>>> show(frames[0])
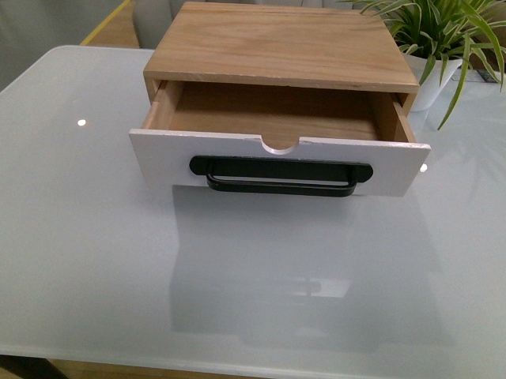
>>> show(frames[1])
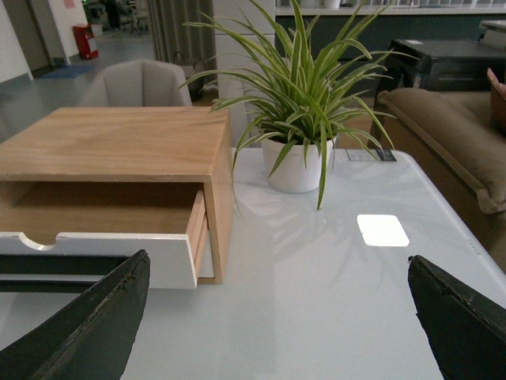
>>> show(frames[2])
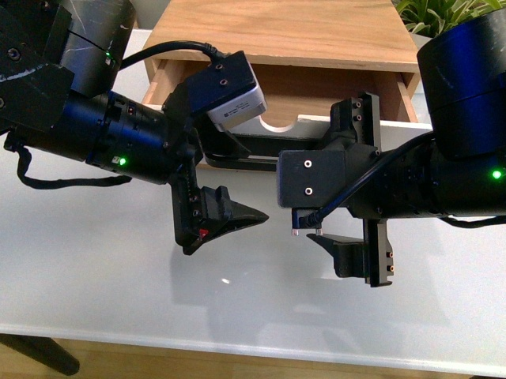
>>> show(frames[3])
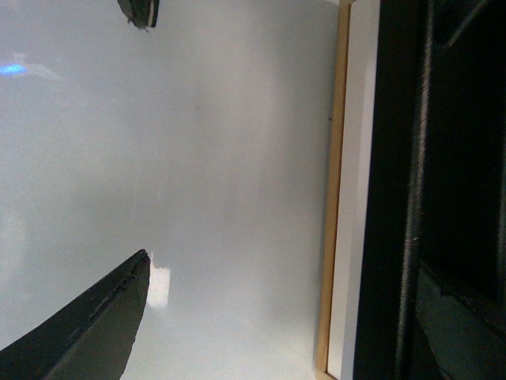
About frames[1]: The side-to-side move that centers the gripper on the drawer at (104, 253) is 6.6 inches to the left.
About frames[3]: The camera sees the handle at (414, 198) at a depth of 3.4 inches.
